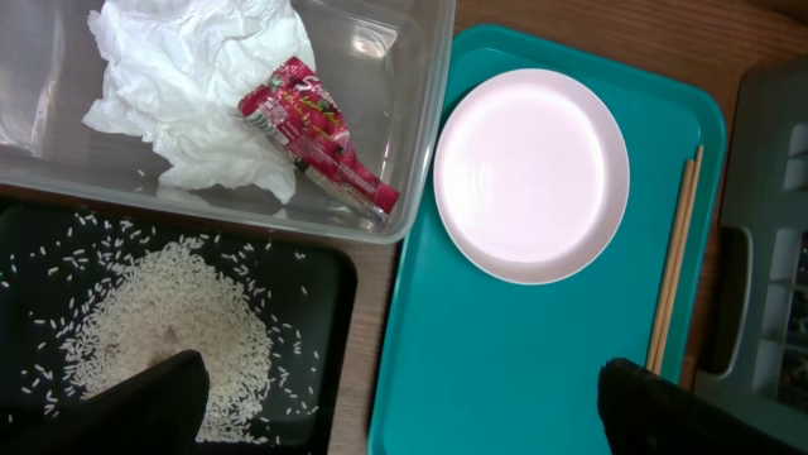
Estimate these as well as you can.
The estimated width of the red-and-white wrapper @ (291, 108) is 1.8 inches.
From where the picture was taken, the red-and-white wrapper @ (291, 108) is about 11.5 inches away.
